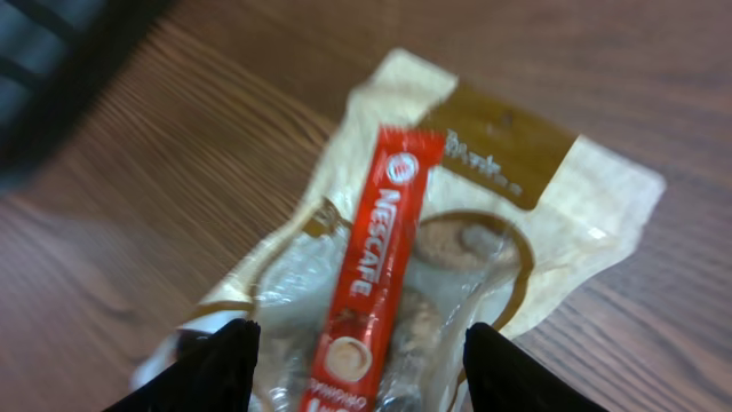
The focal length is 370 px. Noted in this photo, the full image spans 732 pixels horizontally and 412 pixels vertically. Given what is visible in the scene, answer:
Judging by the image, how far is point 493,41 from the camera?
0.702 feet

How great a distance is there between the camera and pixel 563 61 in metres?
0.202

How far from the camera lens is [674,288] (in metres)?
0.166

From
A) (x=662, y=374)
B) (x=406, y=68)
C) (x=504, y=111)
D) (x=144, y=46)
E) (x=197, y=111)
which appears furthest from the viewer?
(x=144, y=46)

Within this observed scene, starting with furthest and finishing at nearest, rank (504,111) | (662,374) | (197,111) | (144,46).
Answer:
(144,46), (197,111), (504,111), (662,374)

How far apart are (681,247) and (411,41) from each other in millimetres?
177

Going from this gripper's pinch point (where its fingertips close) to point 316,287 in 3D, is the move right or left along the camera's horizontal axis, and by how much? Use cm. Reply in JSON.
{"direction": "left", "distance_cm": 2.2}

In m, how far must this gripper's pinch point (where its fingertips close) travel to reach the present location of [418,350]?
0.071

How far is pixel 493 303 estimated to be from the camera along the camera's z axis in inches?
6.51

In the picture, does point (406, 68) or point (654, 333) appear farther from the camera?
point (406, 68)

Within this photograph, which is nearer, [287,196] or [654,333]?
[654,333]

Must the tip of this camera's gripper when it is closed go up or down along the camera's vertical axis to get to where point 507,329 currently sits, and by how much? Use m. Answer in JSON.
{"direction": "down", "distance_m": 0.022}

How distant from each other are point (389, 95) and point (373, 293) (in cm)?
11.1

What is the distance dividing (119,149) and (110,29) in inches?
3.14

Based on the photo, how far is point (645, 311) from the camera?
167 mm

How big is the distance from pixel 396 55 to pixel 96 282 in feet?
0.773

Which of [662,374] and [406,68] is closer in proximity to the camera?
[662,374]

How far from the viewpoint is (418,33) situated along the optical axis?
0.226 meters

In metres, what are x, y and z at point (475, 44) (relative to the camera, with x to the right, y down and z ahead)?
(0.066, -0.094, 0.216)

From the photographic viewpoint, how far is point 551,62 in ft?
0.668

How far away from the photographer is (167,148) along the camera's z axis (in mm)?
246

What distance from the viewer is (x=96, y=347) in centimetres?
22.3

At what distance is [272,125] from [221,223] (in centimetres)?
6.8

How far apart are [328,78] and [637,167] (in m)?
0.176

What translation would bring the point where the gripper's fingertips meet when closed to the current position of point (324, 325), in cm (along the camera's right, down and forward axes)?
(-1.6, 1.7, 6.5)

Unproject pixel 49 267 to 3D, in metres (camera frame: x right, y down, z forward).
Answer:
(-0.209, 0.042, 0.245)

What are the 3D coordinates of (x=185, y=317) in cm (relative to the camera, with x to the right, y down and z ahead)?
(-10.3, 6.6, 21.5)
